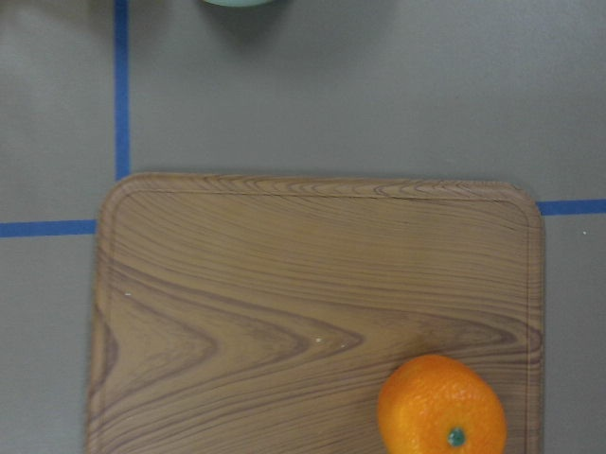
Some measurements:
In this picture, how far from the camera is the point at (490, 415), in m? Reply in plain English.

Roughly 0.244 meters.

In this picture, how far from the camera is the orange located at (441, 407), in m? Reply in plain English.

Roughly 0.245 meters.

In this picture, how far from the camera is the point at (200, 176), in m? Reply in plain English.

Roughly 0.301 meters.

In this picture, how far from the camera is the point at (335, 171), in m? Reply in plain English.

Roughly 0.309 meters.

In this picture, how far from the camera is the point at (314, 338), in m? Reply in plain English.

Roughly 0.294 meters.

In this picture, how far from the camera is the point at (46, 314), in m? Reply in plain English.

Roughly 0.303 meters.

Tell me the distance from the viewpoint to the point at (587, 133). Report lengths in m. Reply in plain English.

Approximately 0.313 meters.

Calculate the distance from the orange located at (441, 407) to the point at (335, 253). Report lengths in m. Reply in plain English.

Looks like 0.112 meters.

